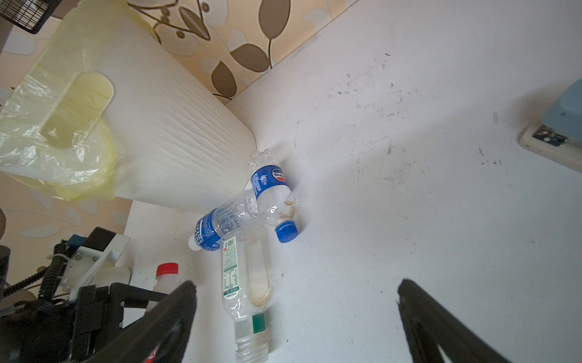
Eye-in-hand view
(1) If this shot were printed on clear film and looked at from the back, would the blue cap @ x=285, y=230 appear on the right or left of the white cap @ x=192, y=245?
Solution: Left.
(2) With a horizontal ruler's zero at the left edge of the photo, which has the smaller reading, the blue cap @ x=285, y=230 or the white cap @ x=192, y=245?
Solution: The white cap.
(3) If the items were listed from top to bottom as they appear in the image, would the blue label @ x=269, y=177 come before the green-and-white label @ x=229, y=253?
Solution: Yes.
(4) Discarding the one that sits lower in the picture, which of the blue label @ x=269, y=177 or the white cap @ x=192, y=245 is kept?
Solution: The blue label.
